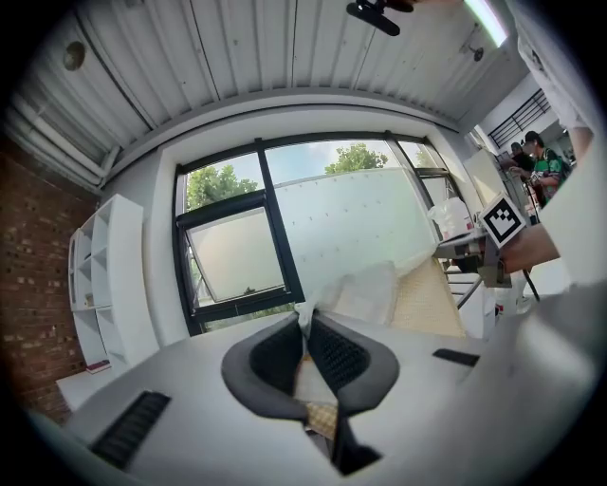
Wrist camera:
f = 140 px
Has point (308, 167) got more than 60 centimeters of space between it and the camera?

yes

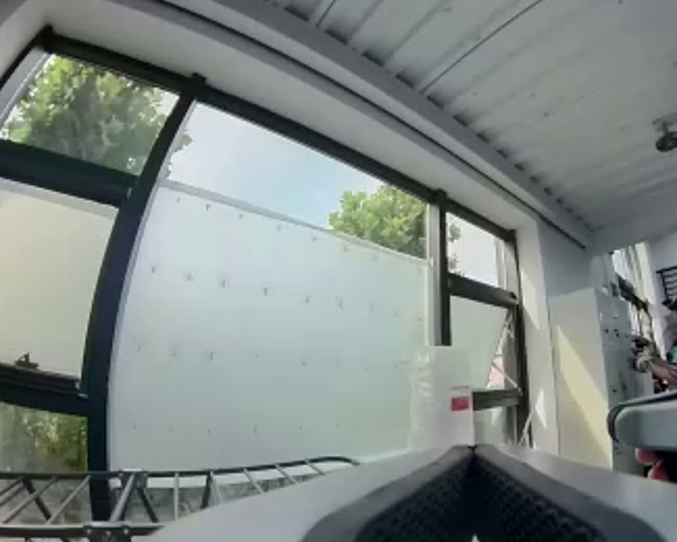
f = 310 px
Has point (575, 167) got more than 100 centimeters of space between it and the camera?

yes

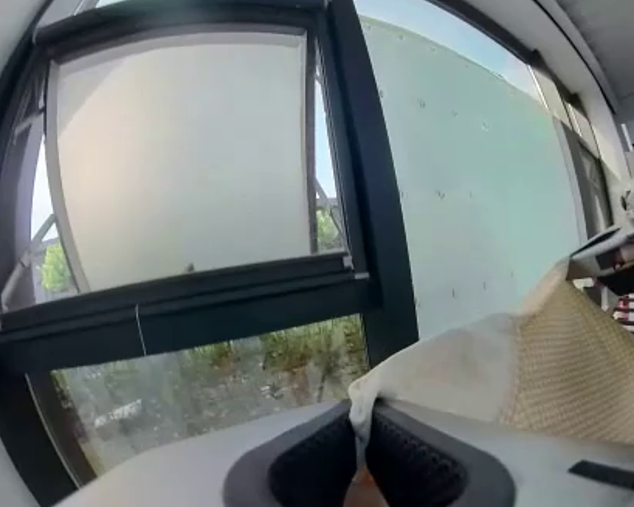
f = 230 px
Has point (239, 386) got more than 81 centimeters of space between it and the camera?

no

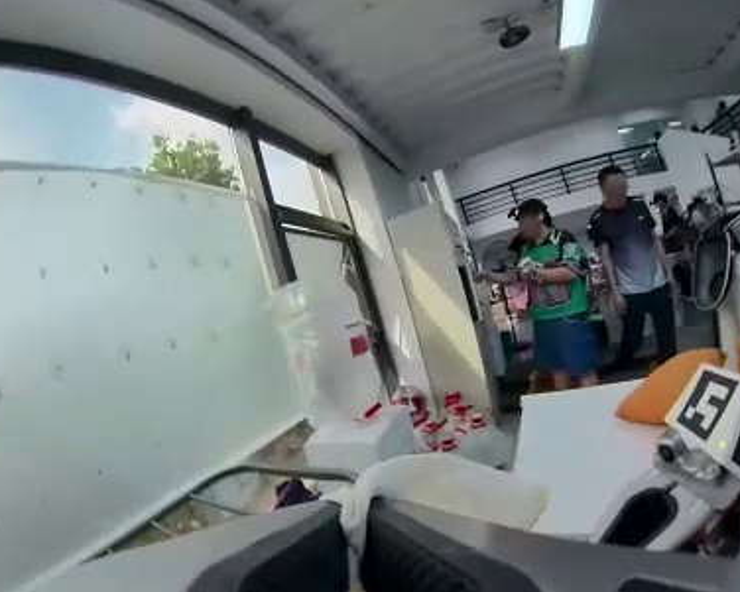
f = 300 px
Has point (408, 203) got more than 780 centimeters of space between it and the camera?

no

